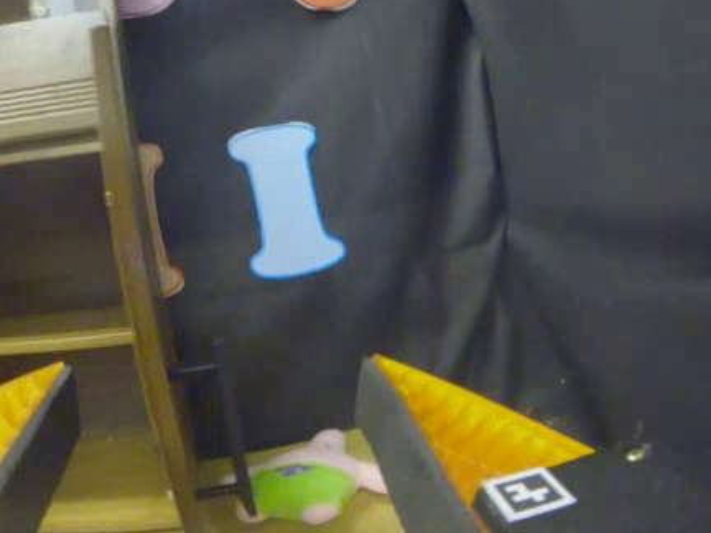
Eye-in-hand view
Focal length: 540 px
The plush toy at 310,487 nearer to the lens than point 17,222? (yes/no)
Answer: yes
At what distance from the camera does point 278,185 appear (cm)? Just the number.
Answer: 92.4
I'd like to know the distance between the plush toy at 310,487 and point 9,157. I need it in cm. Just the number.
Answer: 56.4
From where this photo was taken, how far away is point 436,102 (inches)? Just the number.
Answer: 40.7
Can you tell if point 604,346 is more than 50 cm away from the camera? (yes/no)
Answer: yes
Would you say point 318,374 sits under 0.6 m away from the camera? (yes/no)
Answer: no
